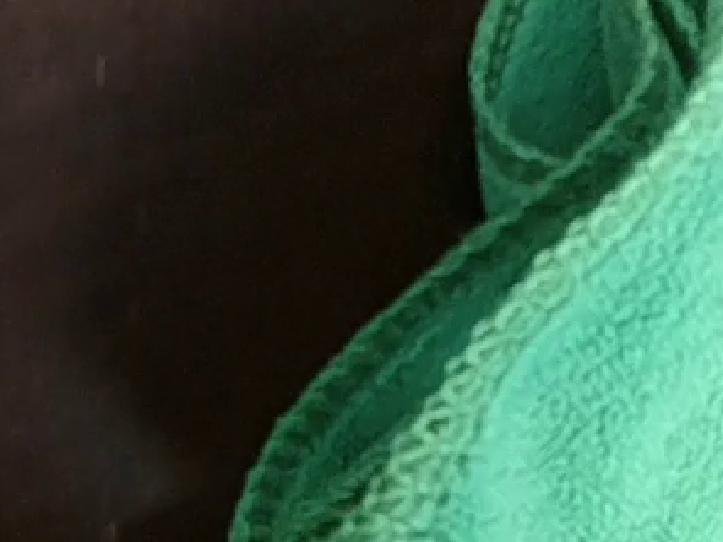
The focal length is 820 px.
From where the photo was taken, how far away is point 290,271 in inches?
3.62

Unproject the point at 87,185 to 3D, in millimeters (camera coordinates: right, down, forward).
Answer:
(-27, -9, 79)

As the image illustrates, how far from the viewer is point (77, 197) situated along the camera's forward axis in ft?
0.258

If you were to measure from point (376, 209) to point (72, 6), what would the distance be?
0.042 m

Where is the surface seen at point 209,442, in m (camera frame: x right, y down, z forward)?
(-0.017, 0.019, 0.088)

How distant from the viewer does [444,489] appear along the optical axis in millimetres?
73

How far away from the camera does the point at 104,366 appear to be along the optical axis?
0.081m

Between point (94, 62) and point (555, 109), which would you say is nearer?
point (94, 62)

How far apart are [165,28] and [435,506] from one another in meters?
0.055

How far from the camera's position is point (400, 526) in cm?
7.1

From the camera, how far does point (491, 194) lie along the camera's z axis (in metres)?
0.099

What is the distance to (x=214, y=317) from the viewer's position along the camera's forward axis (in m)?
0.087

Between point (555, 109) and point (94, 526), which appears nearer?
point (94, 526)

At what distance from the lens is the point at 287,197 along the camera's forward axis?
9.1 centimetres

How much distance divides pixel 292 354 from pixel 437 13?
0.150 ft
